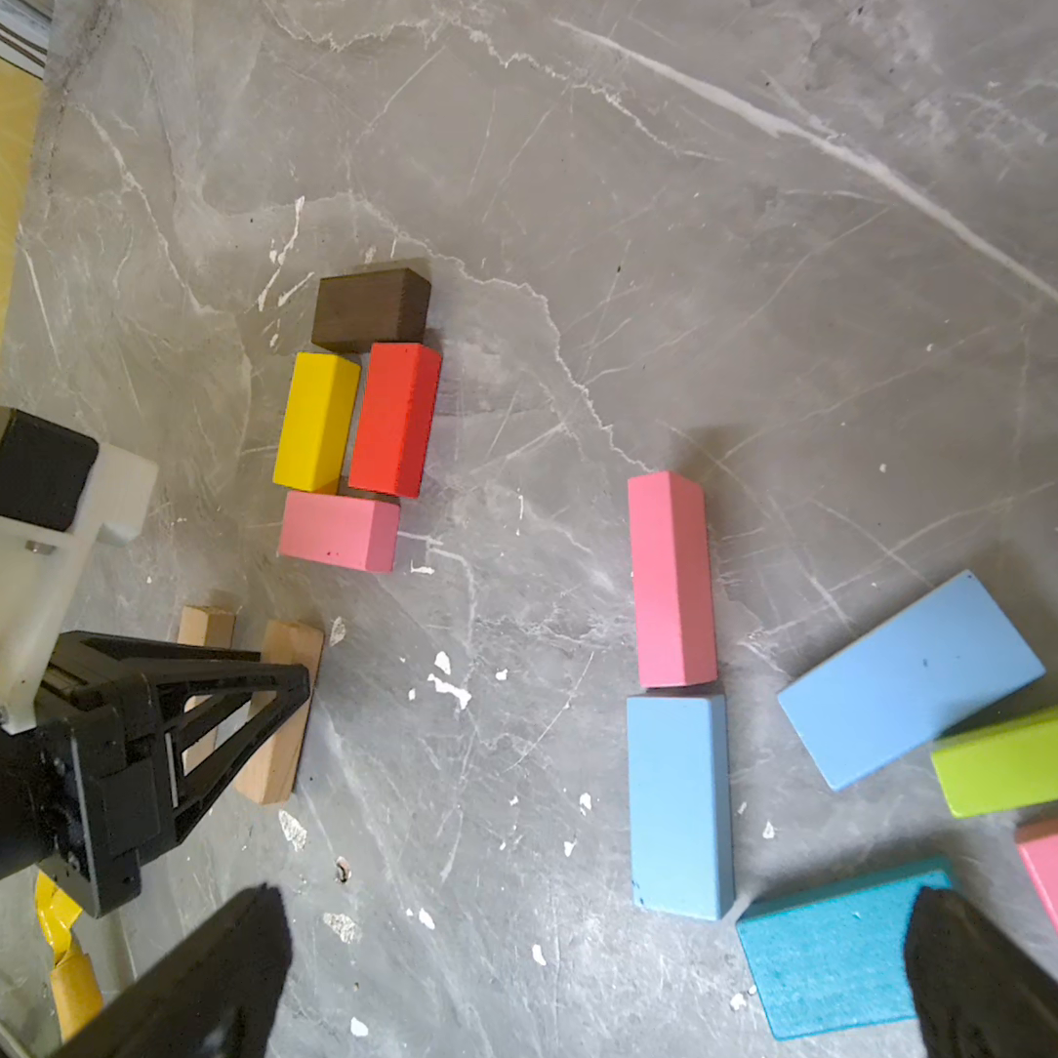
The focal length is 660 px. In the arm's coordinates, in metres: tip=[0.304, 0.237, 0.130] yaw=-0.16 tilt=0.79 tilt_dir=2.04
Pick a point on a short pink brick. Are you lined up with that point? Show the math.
Short pink brick: pixel (344, 531)
Where the gripper would land, going straight down: (792, 787)
Gap right in the picture ≈ -0.184 m
Gap up in the picture ≈ 0.085 m
Picture right, in the arm's axes = (cos(yaw), sin(yaw)) = (cos(-0.16), sin(-0.16)) = (0.987, -0.159)
Picture up, in the arm's axes = (-sin(yaw), cos(yaw)) = (0.159, 0.987)
Move = gap right × picture right + gap up × picture up = -0.184 × (0.987, -0.159) + 0.085 × (0.159, 0.987) = (-0.168, 0.113) m
Target = tip + move = (0.304, 0.237) + (-0.168, 0.113) = (0.136, 0.350) m
Length of the move = √((-0.168)² + 0.113²) = 0.202 m
Lined up (within 0.02 m)? 0.202 ≥ 0.02, so no
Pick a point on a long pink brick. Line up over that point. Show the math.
Long pink brick: pixel (675, 632)
Where the gripper would land, going straight down: (792, 787)
Gap right in the picture ≈ -0.025 m
Gap up in the picture ≈ 0.043 m
Picture right, in the arm's axes = (cos(yaw), sin(yaw)) = (cos(-0.16), sin(-0.16)) = (0.987, -0.159)
Picture up, in the arm's axes = (-sin(yaw), cos(yaw)) = (0.159, 0.987)
Move = gap right × picture right + gap up × picture up = -0.025 × (0.987, -0.159) + 0.043 × (0.159, 0.987) = (-0.018, 0.046) m
Target = tip + move = (0.304, 0.237) + (-0.018, 0.046) = (0.286, 0.283) m
Length of the move = √((-0.018)² + 0.046²) = 0.049 m
Lined up to begin with (within 0.02 m)? 0.049 ≥ 0.02, so no
